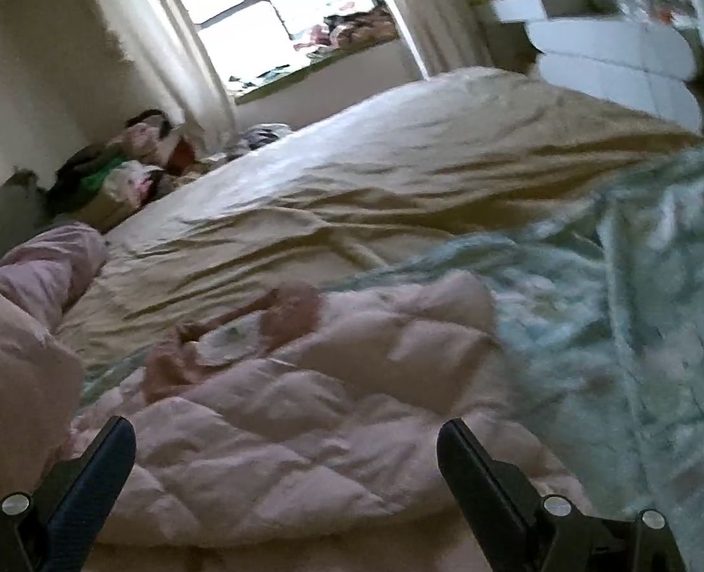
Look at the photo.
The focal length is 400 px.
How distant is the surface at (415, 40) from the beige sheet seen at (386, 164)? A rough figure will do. 1.9 m
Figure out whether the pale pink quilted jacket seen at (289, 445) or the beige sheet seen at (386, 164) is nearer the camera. the pale pink quilted jacket
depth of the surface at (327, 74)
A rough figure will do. 2.4 m
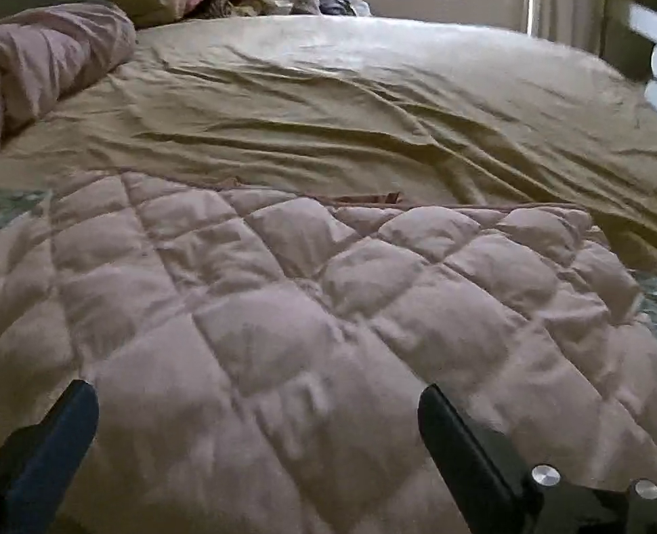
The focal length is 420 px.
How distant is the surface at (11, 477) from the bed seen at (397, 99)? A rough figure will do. 0.7 m
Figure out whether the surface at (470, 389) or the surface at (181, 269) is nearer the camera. the surface at (470, 389)
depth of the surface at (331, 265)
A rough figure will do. 0.3 m
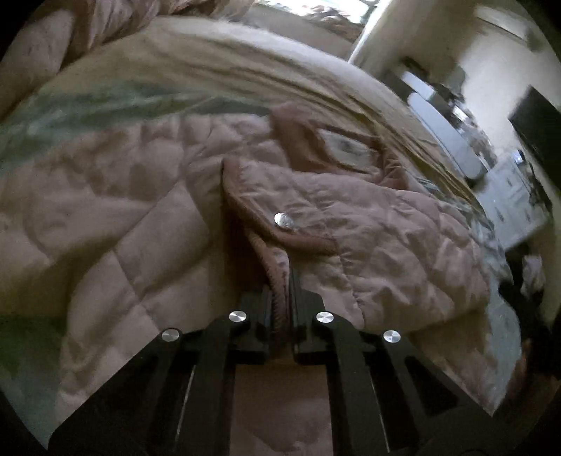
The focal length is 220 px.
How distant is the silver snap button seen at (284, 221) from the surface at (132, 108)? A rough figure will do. 0.3 m
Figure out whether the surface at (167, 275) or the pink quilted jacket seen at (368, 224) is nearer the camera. the surface at (167, 275)
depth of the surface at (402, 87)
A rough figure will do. 1.8 m
